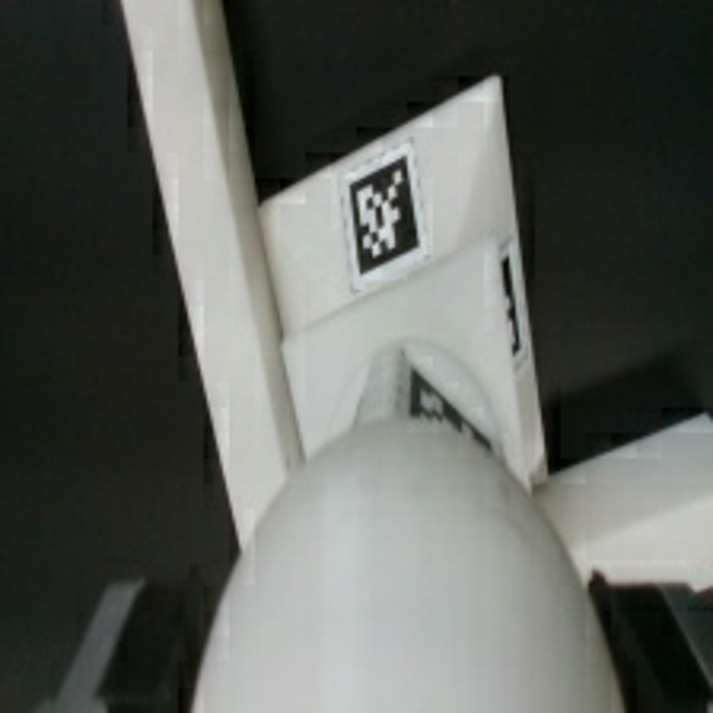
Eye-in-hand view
Measure the surface at column 568, row 33 to the surface at column 77, row 138, straight line. I need it in inches.
Answer:
6.8 inches
In this image, is the surface at column 568, row 33 over 4 inches away from the camera? (yes/no)
Answer:
Yes
quick q: the surface at column 533, row 272 under 5 inches from the cam? (yes/no)
Answer:
No
Depth comparison between the surface at column 93, row 103 and the surface at column 81, row 526: which is farther?
Answer:
The surface at column 81, row 526
So how far away from us is the surface at column 77, row 138 in this picture? I need it in inches.
Answer:
7.2 inches
